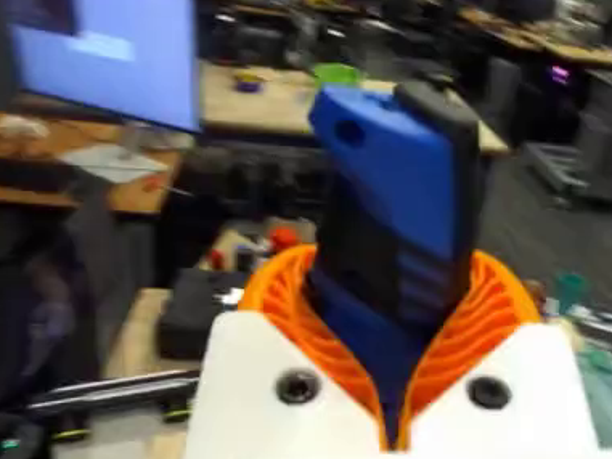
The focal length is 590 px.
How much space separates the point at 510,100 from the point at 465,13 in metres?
1.496

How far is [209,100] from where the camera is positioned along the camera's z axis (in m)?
2.647

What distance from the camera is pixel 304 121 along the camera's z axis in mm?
2505

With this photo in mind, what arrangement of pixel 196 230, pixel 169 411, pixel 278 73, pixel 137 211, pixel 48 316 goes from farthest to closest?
1. pixel 278 73
2. pixel 196 230
3. pixel 137 211
4. pixel 48 316
5. pixel 169 411

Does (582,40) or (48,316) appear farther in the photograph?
(582,40)

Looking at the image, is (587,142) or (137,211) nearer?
(137,211)

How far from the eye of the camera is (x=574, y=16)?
5.659m

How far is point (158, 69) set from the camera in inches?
62.08

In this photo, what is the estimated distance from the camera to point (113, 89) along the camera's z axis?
5.530 ft

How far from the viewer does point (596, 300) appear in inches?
116.57

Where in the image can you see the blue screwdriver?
(391,194)

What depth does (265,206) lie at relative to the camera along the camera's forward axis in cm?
305.5

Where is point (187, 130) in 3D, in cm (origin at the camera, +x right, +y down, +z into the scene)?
(-31.2, -26.4, 161.6)

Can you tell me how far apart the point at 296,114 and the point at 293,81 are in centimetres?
59.1

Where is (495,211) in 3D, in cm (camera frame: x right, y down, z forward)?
(129.8, -12.8, 391.2)

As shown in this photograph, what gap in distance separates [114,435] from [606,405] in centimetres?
61.9

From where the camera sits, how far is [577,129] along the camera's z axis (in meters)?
5.212

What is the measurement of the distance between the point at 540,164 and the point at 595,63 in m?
0.996
